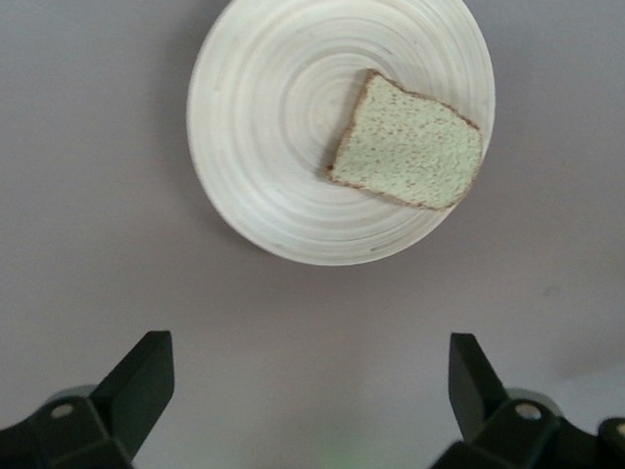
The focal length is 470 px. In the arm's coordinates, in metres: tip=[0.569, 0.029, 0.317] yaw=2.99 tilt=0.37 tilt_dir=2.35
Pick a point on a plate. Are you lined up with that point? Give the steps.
Plate: pixel (276, 119)
Going straight down, the gripper lands at: (232, 160)
Error right in the picture ≈ 0.046 m
Error up in the picture ≈ 0.033 m
Picture right, in the arm's axes = (cos(yaw), sin(yaw)) = (cos(2.99), sin(2.99)) = (-0.989, 0.151)
Picture up, in the arm's axes = (-sin(yaw), cos(yaw)) = (-0.151, -0.989)
Move = error right · picture right + error up · picture up = 0.046 · (-0.989, 0.151) + 0.033 · (-0.151, -0.989) = (-0.050, -0.026) m
Goal = tip + move = (0.569, 0.029) + (-0.050, -0.026) = (0.519, 0.003) m
Distance to move = √((-0.050)² + (-0.026)²) = 0.056 m
Lined up (within 0.02 m)? 0.056 ≥ 0.02, so no
